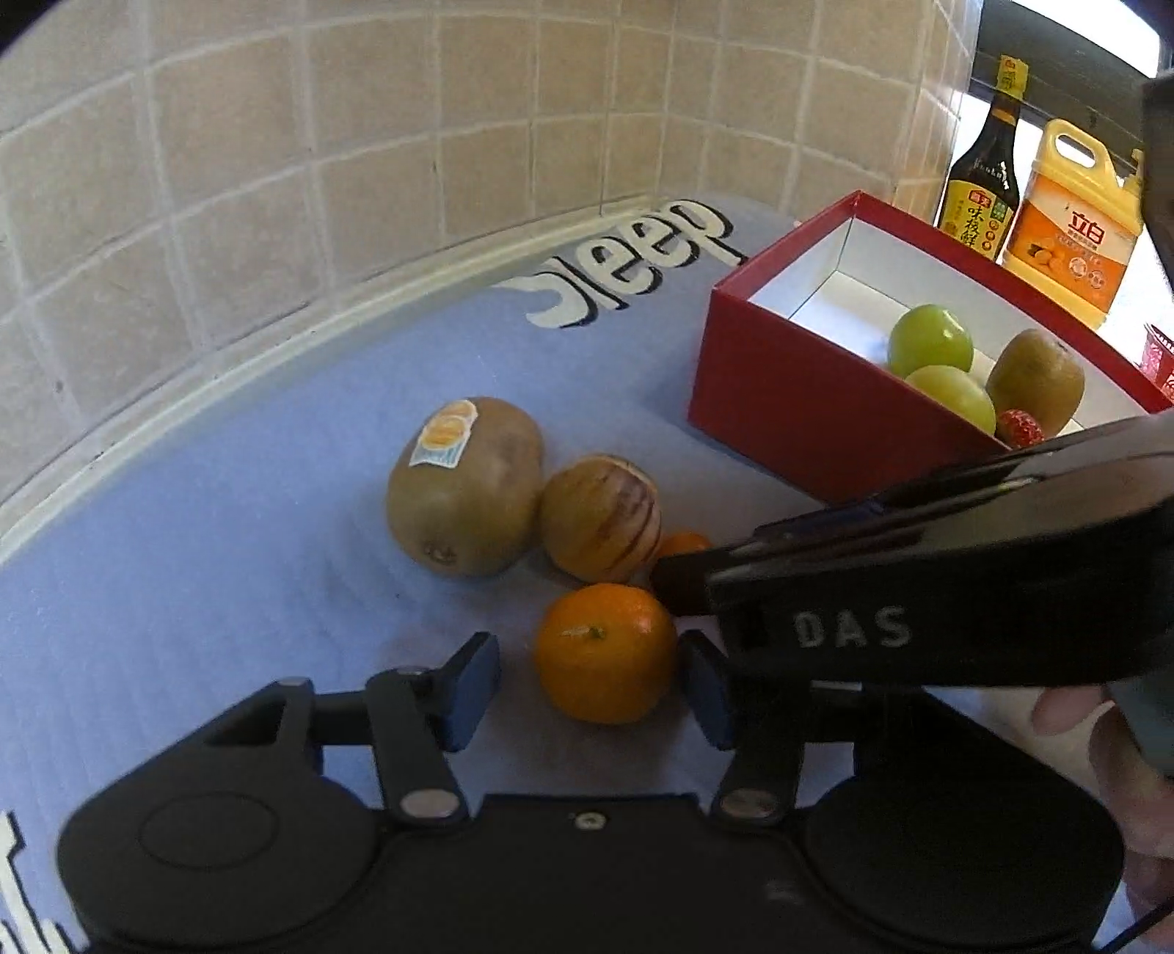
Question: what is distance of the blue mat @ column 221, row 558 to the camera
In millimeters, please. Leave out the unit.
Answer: 167

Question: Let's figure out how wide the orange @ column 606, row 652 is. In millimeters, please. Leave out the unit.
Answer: 36

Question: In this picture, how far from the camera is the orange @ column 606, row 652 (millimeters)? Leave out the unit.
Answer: 127

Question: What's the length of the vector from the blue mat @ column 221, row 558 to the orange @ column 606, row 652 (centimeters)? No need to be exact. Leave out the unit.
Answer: 15

